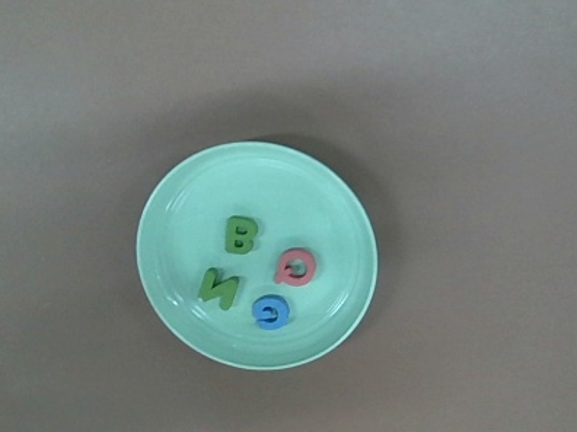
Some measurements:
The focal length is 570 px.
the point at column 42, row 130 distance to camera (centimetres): 48.5
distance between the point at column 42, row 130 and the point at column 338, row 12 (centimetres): 25.9
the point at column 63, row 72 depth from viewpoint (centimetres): 47.0
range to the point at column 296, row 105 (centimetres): 45.0
